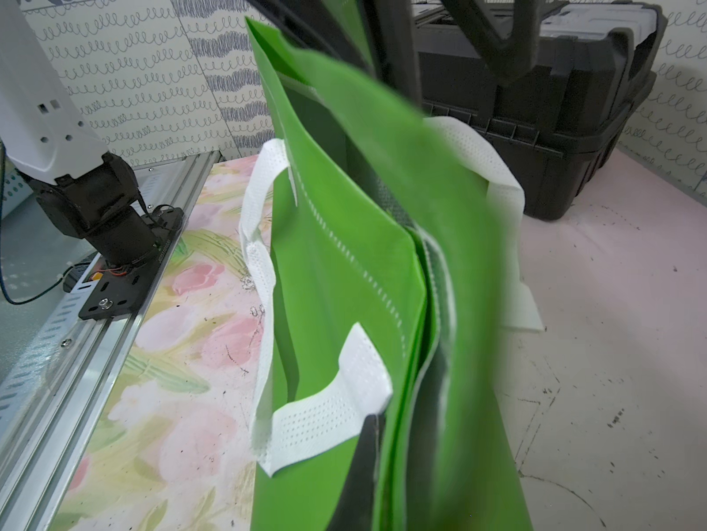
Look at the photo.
What is the Euclidean distance from the gripper fingertips to the black toolbox near [559, 114]? Answer in metres. Just the number.
0.323
